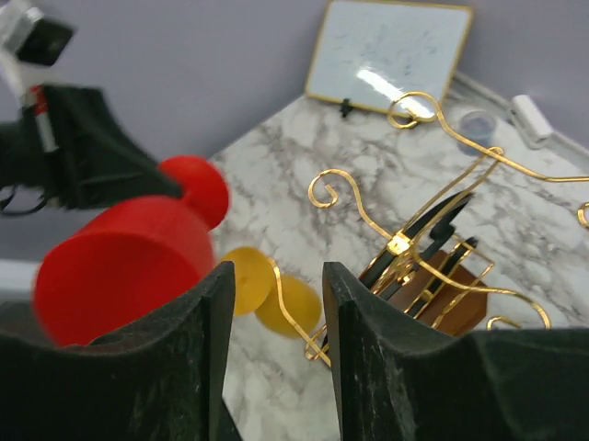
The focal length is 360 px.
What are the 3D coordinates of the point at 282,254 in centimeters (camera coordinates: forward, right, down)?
(67.5, -2.6, 5.9)

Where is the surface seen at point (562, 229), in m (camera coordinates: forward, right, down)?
(0.561, 0.417, 0.011)

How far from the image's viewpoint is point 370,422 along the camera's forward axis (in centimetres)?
7.3

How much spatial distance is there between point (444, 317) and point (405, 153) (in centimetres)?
32.2

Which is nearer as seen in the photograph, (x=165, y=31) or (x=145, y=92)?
(x=165, y=31)

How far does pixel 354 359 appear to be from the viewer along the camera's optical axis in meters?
0.088

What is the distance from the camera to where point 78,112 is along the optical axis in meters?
0.278

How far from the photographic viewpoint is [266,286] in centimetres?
37.2

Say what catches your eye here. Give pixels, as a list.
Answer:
- red glass (124,266)

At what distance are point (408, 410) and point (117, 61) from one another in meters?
0.735

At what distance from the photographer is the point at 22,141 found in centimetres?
28.6

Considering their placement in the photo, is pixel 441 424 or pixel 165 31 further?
pixel 165 31

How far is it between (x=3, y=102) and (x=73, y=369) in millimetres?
747

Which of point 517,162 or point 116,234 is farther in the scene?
point 517,162

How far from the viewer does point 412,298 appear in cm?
55.8

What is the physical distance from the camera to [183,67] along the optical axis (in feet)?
2.312

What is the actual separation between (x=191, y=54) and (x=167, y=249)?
643 mm

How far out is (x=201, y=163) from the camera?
316 millimetres
